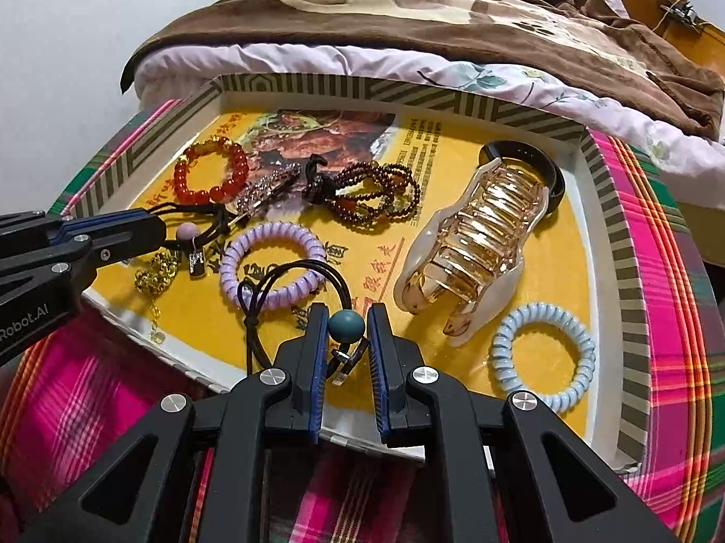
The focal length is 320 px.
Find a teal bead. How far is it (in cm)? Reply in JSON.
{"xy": [346, 326], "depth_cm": 11.2}
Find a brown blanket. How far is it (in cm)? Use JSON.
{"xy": [322, 2], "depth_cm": 69.5}
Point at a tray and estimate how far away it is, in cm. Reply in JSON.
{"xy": [594, 262], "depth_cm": 14.8}
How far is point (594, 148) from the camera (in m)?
0.169
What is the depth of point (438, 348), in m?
0.129
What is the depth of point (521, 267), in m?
0.099
